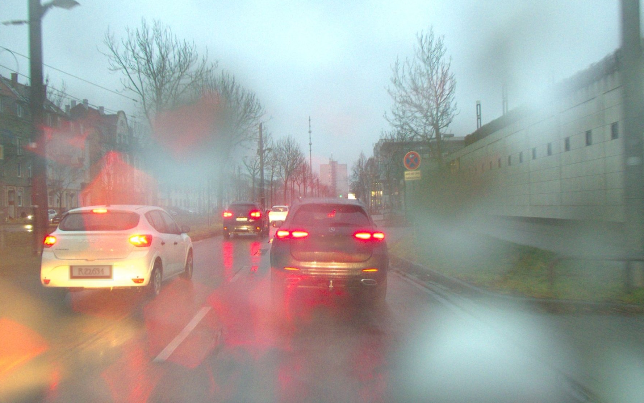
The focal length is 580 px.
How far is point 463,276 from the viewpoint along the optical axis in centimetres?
1074

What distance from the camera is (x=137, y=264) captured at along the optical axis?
859 centimetres

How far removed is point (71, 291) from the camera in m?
8.43

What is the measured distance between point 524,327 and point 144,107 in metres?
20.1

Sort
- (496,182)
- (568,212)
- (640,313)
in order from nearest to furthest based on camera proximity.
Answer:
(640,313), (568,212), (496,182)

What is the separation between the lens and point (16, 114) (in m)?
17.2

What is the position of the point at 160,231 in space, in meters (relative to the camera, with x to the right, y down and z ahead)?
(-2.42, 0.43, 8.75)

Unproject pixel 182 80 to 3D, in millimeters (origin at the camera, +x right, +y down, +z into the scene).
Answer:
(-5793, -4788, 24299)

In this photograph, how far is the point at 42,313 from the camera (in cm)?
848

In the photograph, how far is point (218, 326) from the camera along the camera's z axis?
25.2ft

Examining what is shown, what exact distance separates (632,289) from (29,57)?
13565 mm

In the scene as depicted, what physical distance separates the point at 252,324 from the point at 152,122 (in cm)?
1785

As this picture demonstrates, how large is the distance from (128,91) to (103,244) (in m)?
16.3

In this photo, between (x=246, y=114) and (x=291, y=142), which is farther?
(x=246, y=114)

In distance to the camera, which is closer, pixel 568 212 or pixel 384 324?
pixel 384 324

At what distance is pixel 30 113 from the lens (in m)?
17.3

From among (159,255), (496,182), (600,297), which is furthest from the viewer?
(496,182)

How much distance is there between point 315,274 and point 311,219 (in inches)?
29.6

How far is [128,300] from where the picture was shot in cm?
856

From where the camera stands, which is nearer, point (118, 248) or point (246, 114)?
point (118, 248)

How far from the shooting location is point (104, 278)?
847 centimetres

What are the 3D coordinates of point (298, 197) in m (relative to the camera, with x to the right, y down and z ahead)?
(-0.34, -0.06, 8.53)

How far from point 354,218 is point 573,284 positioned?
3.28 m
